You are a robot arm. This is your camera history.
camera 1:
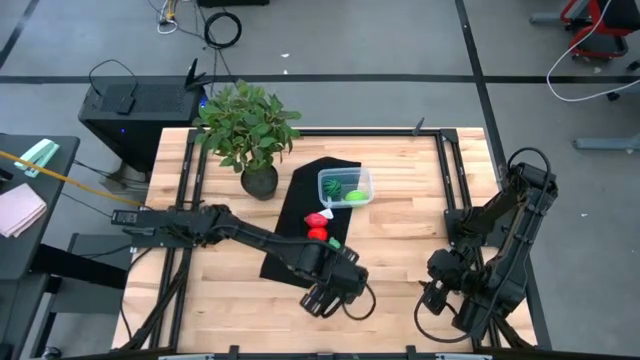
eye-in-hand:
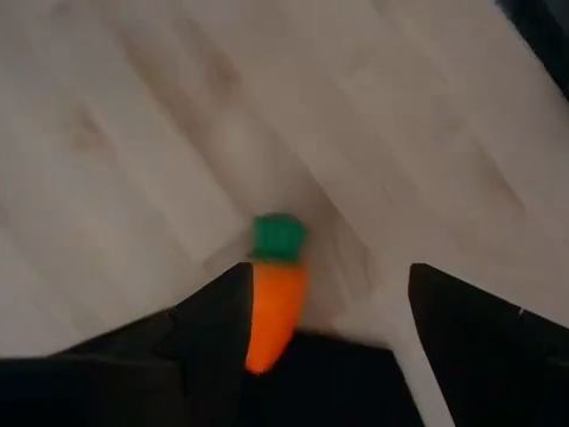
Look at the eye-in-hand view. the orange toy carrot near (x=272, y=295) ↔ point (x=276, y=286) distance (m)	0.006
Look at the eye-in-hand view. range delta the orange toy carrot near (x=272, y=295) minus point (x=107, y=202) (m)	-0.046
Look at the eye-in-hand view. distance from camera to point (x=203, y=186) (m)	0.245
